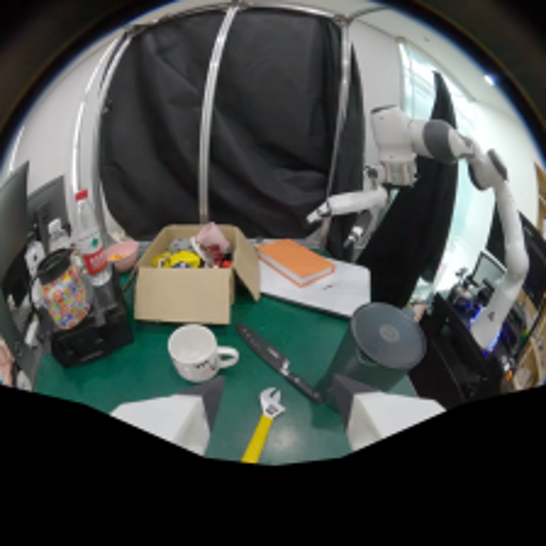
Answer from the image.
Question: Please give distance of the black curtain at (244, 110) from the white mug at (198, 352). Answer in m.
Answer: 0.786

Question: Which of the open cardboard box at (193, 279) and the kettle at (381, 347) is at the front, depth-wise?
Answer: kettle

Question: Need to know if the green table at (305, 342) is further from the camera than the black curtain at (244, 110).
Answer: no

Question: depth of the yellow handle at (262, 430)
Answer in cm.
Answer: 28.7

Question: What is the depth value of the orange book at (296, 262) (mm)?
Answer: 690

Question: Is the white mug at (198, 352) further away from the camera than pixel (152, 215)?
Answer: no

